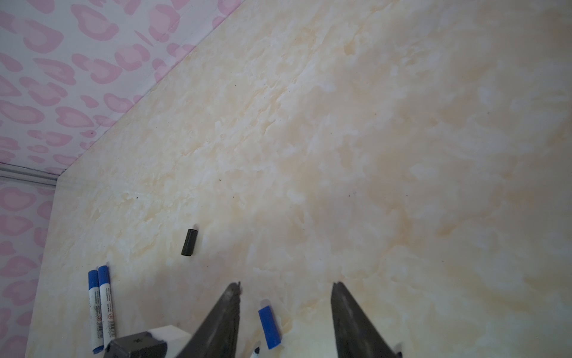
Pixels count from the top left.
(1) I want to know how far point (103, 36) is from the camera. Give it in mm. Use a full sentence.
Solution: Point (103, 36) has a depth from the camera of 405 mm.
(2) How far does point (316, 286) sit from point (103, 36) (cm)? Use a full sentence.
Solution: The 3D distance between point (103, 36) and point (316, 286) comes to 58.3 cm.
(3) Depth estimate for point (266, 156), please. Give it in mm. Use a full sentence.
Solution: From the lens, point (266, 156) is about 274 mm away.
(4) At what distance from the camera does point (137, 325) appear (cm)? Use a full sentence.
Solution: Point (137, 325) is at a depth of 31.2 cm.
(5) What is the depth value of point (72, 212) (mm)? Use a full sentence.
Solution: The z-distance from the camera to point (72, 212) is 522 mm.
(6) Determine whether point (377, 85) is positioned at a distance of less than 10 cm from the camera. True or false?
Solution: False
